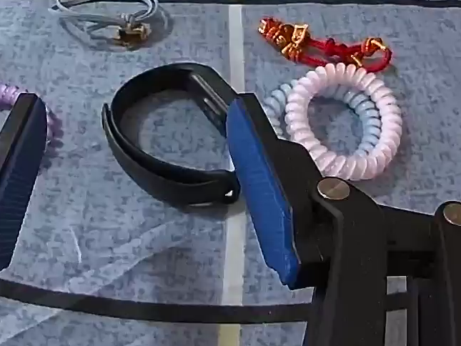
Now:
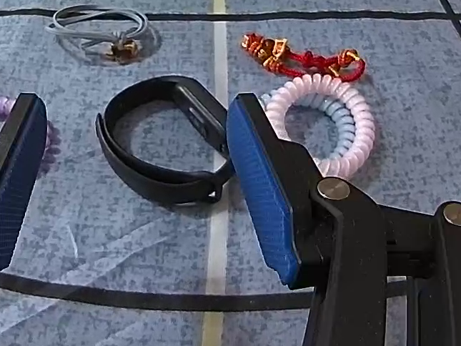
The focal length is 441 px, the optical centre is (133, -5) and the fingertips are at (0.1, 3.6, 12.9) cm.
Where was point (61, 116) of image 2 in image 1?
[64, 105]
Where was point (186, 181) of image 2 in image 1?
[200, 180]
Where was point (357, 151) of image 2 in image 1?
[384, 147]
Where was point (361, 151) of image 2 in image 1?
[388, 148]
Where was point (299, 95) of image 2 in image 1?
[321, 86]
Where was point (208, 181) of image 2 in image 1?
[224, 180]
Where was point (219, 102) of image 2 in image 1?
[235, 92]
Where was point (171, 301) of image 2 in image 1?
[183, 312]
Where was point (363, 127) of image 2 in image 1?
[389, 121]
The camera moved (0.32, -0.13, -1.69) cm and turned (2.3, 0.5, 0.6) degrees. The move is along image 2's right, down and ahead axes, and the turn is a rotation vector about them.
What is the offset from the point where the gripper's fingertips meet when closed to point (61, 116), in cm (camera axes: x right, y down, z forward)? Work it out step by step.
Match in image 1: (64, 105)
Lens distortion: small
Without the rotation = (64, 105) rotated by (-2.3, -0.5, -0.6) degrees = (61, 125)
Shift in y = 125 − 116 = 9 px, too small to triangulate
Estimated depth ≈ 20.6 cm
Right of the camera ≈ -3.5 cm
Down from the camera ≈ 5.9 cm
From the fingertips = (right, down, depth) − fingertips = (-3.5, 5.9, 20.6) − (0.1, 3.6, 12.9) = (-3.6, 2.3, 7.7) cm
Would closing now pinch that exact spot? no
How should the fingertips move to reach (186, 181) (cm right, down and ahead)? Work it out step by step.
Match in image 1: (200, 180)
Lens distortion: large, but it has little effect on this depth
Without the rotation = (200, 180) rotated by (-2.3, -0.5, -0.6) degrees = (199, 200)
Shift in y = 200 − 181 = 19 px
Pixels from centre = 200 − (-5) = 205 px
Depth = (focal length × move down − pixels from centre × move ahead) / shift = (441 × (-0.13) − 205 × (-1.69)) / 19 = (-57.33 − (-346.45)) / 19 = 289.12 / 19 = 15.2 cm
Right of the camera ≈ 1.9 cm
Down from the camera ≈ 6.9 cm
From the fingertips = (right, down, depth) − fingertips = (1.9, 6.9, 15.2) − (0.1, 3.6, 12.9) = (1.8, 3.3, 2.3) cm
Would closing now pinch that exact spot? no
